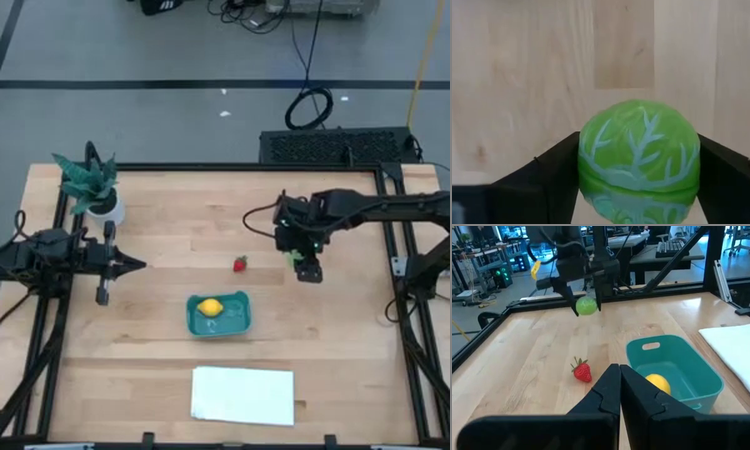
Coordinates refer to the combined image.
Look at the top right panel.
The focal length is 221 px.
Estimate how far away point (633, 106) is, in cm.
8.4
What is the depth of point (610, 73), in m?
0.182
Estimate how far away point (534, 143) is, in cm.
20.1
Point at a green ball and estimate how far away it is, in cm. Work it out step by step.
Pixel: (639, 157)
Edge pixels: (578, 161), (700, 161)
Size in the image = 700 - 578 = 122 px
Real size: about 4.5 cm
Depth = focal length * real size / size in the image = 221 * 4.5 / 122 = 8.2 cm
